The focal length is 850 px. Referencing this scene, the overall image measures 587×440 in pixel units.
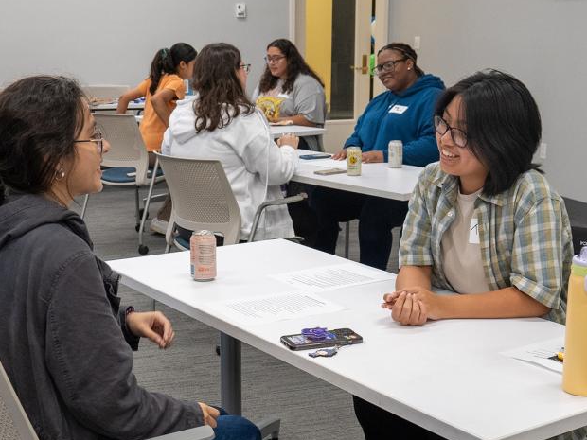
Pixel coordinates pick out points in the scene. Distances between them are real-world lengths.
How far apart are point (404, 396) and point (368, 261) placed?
2893mm

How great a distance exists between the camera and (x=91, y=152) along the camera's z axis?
1.57 metres

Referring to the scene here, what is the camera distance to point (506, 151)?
1.91 meters

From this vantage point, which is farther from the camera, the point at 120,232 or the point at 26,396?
the point at 120,232

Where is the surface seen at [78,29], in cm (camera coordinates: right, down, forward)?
(-211, -186, 829)

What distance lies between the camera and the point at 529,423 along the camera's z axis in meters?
1.30

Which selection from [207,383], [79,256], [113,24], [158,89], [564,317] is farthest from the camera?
[113,24]

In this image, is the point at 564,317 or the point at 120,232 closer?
the point at 564,317

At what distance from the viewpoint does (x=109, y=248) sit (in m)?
5.42

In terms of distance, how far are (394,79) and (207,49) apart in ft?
3.59

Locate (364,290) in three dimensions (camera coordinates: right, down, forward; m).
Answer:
(0.17, 0.17, 2.02)

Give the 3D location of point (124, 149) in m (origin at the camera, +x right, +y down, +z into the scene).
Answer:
(-1.08, -0.45, 5.40)

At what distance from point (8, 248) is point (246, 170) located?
2.27m

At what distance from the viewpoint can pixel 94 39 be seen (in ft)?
27.5

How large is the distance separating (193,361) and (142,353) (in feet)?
0.80

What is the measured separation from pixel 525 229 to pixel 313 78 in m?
4.32

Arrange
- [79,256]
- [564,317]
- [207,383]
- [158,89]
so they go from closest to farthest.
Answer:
[79,256] < [564,317] < [207,383] < [158,89]

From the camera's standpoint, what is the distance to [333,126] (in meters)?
9.61

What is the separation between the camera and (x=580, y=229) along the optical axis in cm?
215

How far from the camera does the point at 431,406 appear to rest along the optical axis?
1.36 m

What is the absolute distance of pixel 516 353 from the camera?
5.25 ft

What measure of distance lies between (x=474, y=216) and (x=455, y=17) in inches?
241

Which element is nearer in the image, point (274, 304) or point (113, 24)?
point (274, 304)
